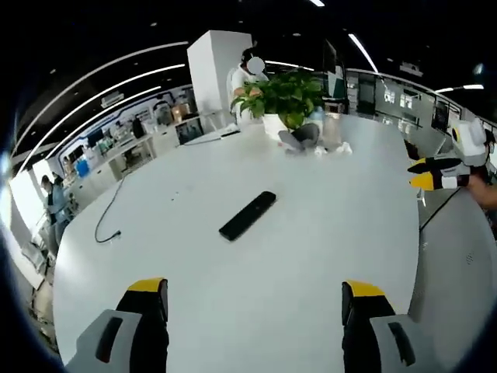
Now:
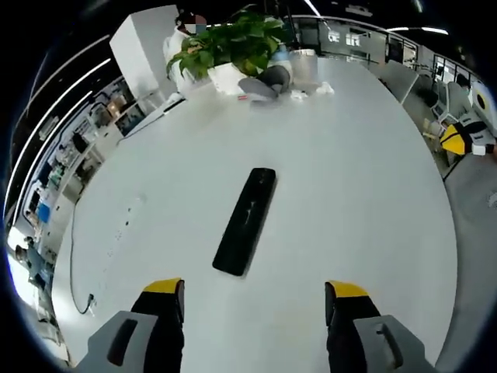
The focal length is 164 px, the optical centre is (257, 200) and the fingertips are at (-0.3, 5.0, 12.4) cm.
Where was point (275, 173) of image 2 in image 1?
[275, 197]
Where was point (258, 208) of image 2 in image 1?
[258, 211]
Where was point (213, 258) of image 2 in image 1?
[221, 228]
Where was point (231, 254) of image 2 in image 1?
[232, 227]
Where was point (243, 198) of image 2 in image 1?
[252, 204]
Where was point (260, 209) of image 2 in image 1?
[259, 212]
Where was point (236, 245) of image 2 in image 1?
[237, 224]
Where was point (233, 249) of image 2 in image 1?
[234, 225]
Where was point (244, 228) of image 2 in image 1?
[245, 218]
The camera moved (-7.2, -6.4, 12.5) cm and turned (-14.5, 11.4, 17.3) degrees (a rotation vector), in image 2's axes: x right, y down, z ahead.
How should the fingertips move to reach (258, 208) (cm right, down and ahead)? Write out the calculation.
In image 1: (258, 211)
Lens distortion: small
Corrected for the turn = (258, 211) rotated by (14.5, -11.4, -17.3) degrees = (222, 174)
Shift in x = 222 - 258 = -36 px
Pixels from centre = 222 - 257 = -35 px
Depth = (focal length · move right - pixels from centre · move ahead) / shift = (164 · (-7.2) - (-35) · 12.5) / (-36) = (-1180.8 - (-437.5)) / (-36) = -743.3 / (-36) = 20.6 cm
Right of the camera = (x - centre x) · depth / focal length = (258 - 257) · 20.6 / 164 = 0.1 cm
Down from the camera = (y - centre y) · depth / focal length = (208 - 200) · 20.6 / 164 = 1.0 cm
Offset = (right, down, depth) - fingertips = (0.1, 1.0, 20.6) - (-0.3, 5.0, 12.4) = (0.4, -4.0, 8.2) cm
Between the fingers? no
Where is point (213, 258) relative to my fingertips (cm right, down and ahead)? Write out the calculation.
In image 1: (221, 228)
Lens distortion: small
Corrected for the turn = (221, 228) rotated by (14.5, -11.4, -17.3) degrees = (191, 202)
Shift in y = 202 - 258 = -56 px
Pixels from centre = 202 - 200 = 2 px
Depth = (focal length · move down - pixels from centre · move ahead) / shift = (164 · (-6.4) - 2 · 12.5) / (-56) = (-1049.6 - 25) / (-56) = -1074.6 / (-56) = 19.2 cm
Right of the camera ≈ -5.6 cm
Down from the camera ≈ 7.3 cm
Offset = (right, down, depth) - fingertips = (-5.6, 7.3, 19.2) - (-0.3, 5.0, 12.4) = (-5.3, 2.3, 6.8) cm
Between the fingers? no
